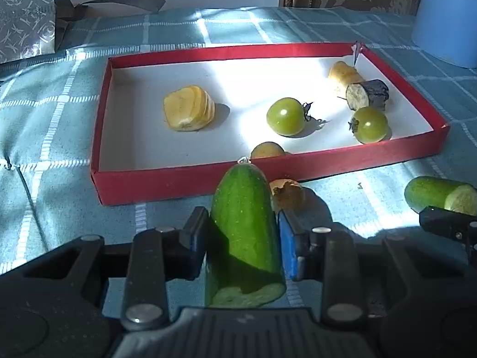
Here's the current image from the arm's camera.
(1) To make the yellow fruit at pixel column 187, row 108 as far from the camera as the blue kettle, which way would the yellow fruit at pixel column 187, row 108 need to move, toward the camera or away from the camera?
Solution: Away from the camera.
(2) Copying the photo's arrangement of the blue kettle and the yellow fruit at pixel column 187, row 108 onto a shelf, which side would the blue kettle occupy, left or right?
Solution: Right.
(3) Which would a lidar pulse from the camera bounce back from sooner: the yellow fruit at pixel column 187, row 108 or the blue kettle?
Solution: The yellow fruit.
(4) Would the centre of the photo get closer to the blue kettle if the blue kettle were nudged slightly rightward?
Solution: No.
